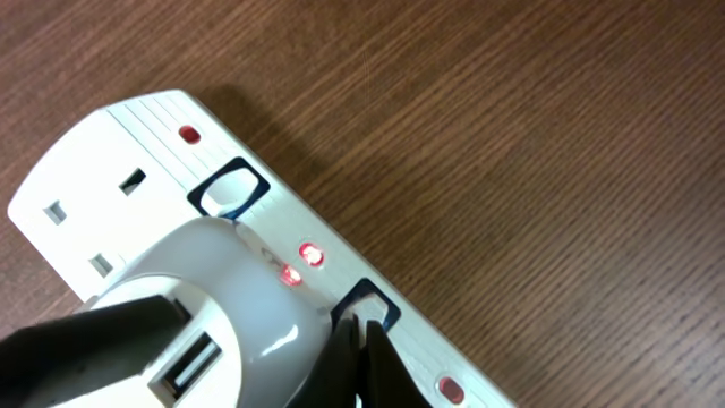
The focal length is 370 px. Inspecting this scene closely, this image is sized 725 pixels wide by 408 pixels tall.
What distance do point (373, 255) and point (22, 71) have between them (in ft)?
0.53

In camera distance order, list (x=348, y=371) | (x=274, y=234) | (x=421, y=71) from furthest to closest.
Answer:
1. (x=421, y=71)
2. (x=274, y=234)
3. (x=348, y=371)

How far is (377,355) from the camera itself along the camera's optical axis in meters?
0.07

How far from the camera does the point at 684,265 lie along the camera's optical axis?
0.12m

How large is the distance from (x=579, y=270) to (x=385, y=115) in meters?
0.09

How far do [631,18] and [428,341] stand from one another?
137 millimetres

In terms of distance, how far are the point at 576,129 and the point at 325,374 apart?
0.12 metres

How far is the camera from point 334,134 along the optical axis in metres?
0.14

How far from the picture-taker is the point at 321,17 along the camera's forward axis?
0.14m

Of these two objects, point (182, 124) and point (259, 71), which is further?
point (259, 71)

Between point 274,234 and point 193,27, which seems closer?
point 274,234

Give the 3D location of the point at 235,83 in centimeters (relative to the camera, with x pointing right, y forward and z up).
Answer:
(-4.8, 14.2, 4.7)

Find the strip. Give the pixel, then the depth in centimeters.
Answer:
(148, 160), 11.4 centimeters

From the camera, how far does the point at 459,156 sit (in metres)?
0.13

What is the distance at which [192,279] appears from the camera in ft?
0.24

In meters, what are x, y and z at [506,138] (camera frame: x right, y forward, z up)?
(0.053, 0.131, 0.023)

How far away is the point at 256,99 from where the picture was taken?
0.14 metres

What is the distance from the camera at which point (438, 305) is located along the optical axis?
0.12 meters
